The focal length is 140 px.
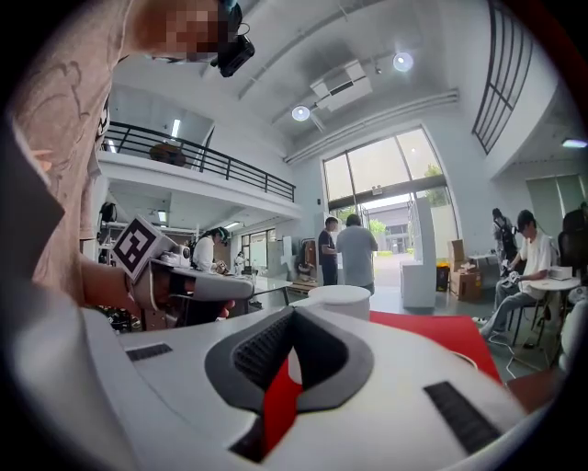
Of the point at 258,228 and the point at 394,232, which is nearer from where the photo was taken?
the point at 394,232

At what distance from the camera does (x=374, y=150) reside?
3.168m

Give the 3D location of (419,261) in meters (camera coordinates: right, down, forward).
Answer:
(2.092, 0.451, 1.847)

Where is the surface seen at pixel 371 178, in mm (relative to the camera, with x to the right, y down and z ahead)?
(2034, -1512, 3256)

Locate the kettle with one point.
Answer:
[341,300]

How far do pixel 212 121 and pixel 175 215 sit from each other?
2.742 m

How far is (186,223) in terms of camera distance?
3.869 m

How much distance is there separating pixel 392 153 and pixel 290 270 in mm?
4073

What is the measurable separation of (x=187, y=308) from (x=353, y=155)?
4621 mm

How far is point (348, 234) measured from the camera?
1661 mm

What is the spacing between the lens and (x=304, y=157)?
4.029 meters

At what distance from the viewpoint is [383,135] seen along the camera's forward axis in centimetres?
288.0

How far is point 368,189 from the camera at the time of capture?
3.305 meters

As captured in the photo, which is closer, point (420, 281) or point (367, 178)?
point (420, 281)

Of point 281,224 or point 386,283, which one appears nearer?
point 386,283

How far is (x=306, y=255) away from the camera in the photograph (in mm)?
3346

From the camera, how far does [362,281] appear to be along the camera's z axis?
153.4cm

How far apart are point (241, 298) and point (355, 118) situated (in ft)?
14.936
